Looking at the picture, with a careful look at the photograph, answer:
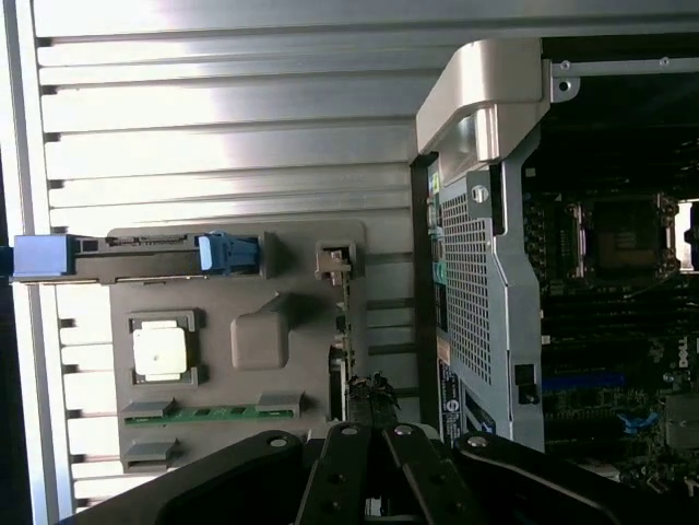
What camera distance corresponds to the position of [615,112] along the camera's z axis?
1.008ft

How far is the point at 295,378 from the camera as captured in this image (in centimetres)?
37.1

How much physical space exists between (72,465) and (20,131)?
0.961 feet

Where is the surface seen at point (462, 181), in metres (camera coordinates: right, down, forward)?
(0.071, -0.054, 0.267)

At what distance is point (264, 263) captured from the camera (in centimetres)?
32.9

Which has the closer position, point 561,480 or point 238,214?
point 561,480

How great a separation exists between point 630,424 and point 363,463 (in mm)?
361

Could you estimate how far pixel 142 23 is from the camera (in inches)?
14.31

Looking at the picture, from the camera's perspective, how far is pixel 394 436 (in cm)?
10.6

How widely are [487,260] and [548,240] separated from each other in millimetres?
160

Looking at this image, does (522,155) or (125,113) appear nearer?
(522,155)

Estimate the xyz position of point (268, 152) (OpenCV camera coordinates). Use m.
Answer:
(-0.069, -0.099, 0.370)

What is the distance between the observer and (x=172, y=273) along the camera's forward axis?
0.22 m

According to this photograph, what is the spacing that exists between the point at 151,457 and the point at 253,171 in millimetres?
250

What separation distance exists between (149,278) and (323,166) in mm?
197

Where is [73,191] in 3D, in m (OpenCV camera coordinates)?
(-0.237, -0.065, 0.367)

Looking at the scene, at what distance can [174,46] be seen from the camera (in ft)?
1.20

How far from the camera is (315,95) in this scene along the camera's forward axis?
0.37 m

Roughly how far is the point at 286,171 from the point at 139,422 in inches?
9.38

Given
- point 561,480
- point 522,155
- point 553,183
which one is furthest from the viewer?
point 553,183

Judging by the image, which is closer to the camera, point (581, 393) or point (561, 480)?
point (561, 480)

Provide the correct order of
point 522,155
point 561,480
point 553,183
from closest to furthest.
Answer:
point 561,480 → point 522,155 → point 553,183

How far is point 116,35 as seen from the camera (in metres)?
0.36
